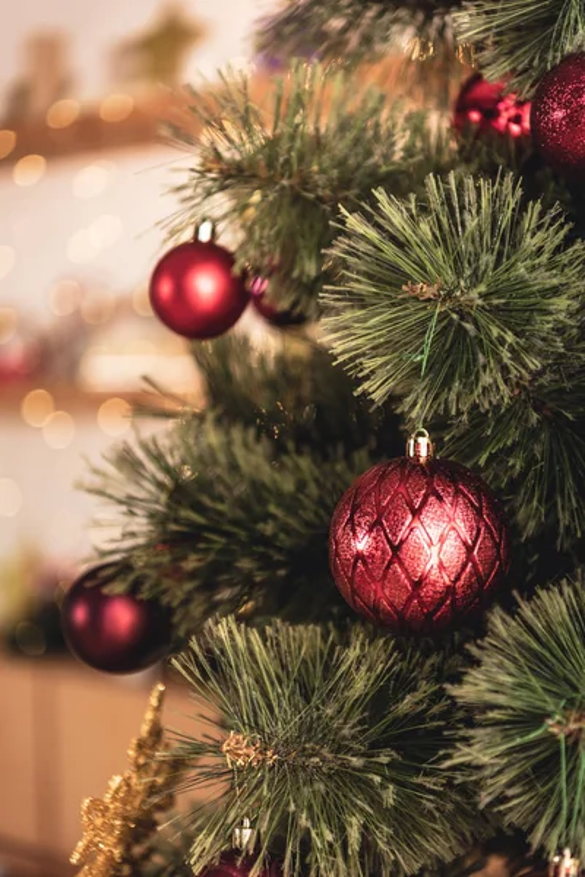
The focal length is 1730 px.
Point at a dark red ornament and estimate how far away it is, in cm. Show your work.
Position in the image: (417, 544)
Edge pixels: (334, 578), (500, 512)
Span in pixels = √((500 - 334)² + (578 - 512)²) = 179 px
Real span ≈ 7.9 cm
Distance from the camera = focal length · real span / span in pixels = 1730 · 7.9 / 179 = 76.4 cm
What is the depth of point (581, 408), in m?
0.808
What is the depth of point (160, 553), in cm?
94.7
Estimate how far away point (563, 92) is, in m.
0.775
